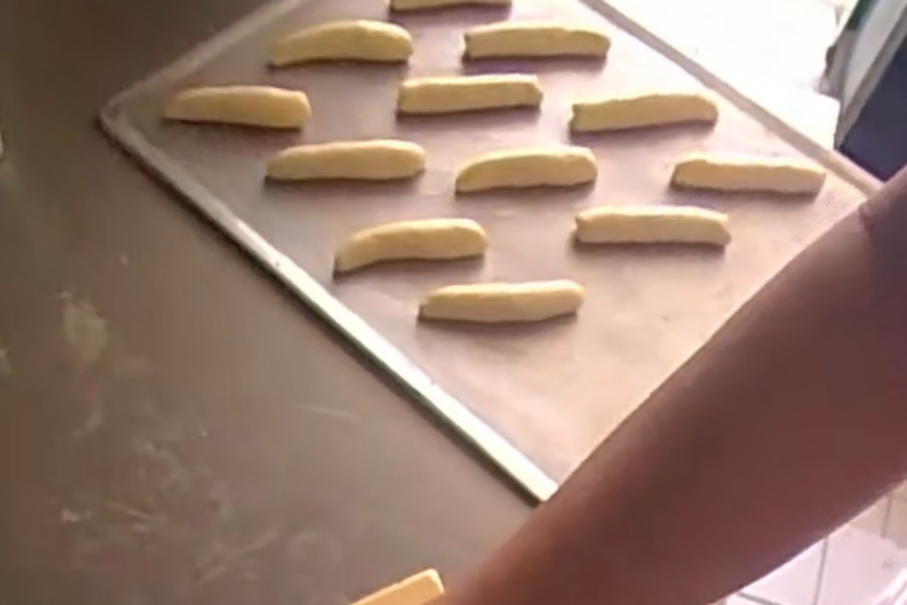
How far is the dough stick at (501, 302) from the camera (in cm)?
60.6
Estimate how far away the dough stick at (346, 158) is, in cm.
65.3
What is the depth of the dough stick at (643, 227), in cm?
64.1
